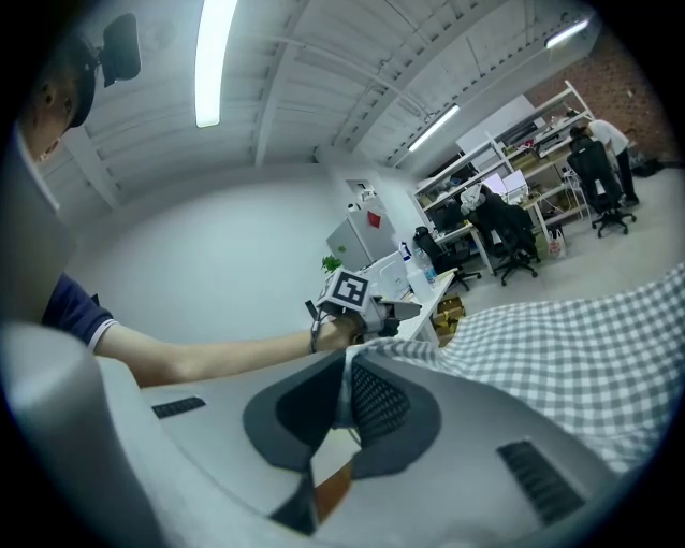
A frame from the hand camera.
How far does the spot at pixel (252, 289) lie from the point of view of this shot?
4.4 feet

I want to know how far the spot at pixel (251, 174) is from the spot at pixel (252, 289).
4.5 feet

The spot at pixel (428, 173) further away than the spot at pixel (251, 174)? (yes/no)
yes

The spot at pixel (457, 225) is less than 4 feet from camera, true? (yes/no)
no

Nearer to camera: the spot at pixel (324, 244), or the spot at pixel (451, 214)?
the spot at pixel (324, 244)

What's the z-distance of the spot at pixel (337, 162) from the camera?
6.8 feet

